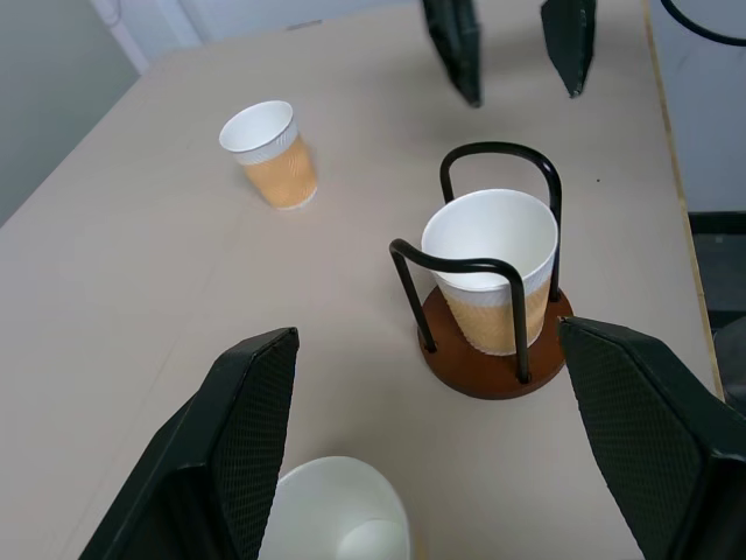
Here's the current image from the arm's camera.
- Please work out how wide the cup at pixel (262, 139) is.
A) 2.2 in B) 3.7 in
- A)
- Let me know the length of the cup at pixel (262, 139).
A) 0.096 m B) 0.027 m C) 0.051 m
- A)
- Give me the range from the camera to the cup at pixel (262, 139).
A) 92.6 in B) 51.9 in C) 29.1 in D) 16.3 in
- D)
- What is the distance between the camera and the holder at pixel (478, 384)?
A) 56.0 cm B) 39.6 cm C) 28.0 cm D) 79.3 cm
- C)
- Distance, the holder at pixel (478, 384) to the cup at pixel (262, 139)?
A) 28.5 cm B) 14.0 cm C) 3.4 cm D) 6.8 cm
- A)
